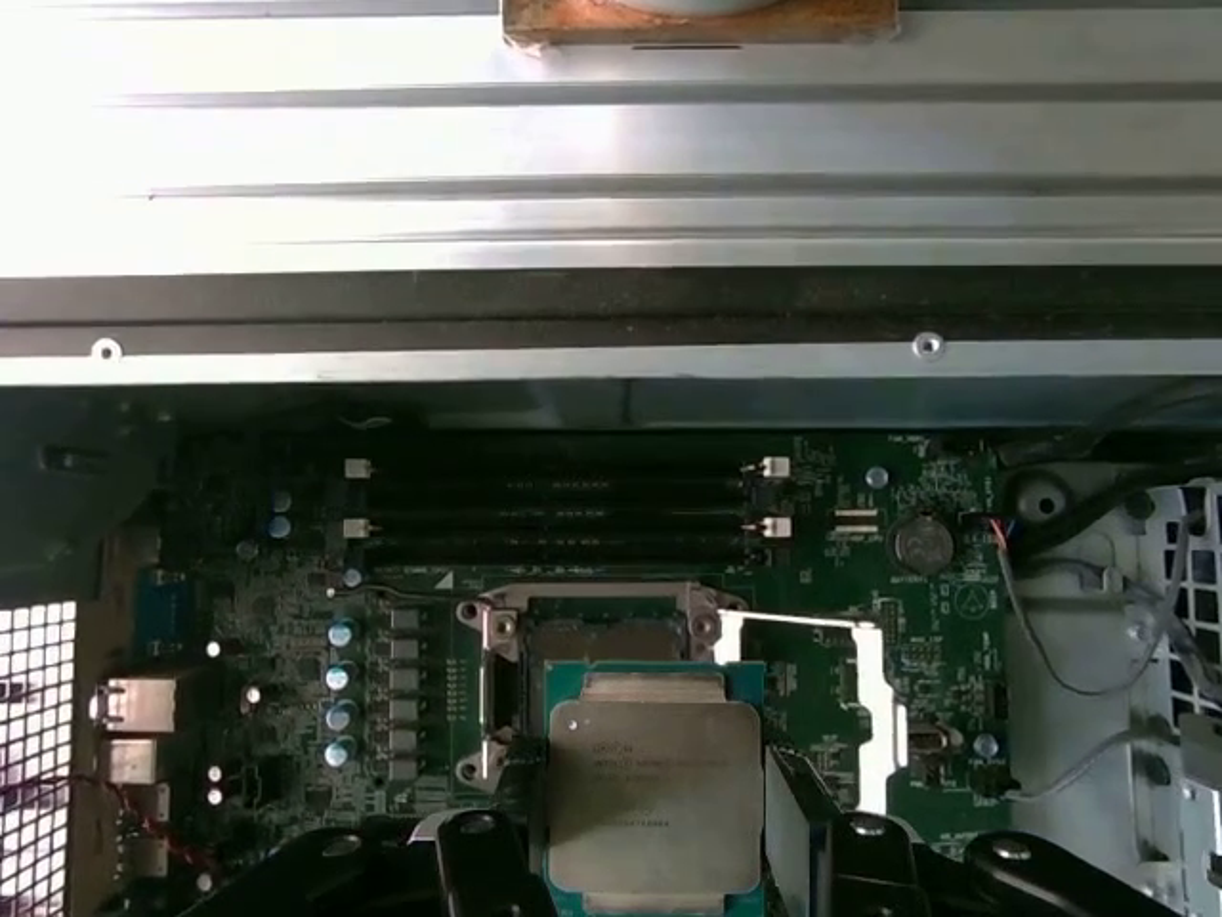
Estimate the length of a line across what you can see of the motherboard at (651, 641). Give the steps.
Real size ≈ 30.2 cm
Endpoints: (132, 665), (1002, 625)
Apparent size = sqrt((1002 - 132)^2 + (665 - 625)^2) = 871 px
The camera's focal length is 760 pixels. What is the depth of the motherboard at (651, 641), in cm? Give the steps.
Distance from the camera = focal length * real size / apparent size = 760 * 30.2 / 871 = 26.4 cm
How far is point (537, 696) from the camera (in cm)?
26.2
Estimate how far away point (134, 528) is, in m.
0.251
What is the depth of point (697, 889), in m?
0.145
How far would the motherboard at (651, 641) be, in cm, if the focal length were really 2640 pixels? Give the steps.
Distance from the camera = focal length * real size / apparent size = 2640 * 30.2 / 871 = 91.5 cm
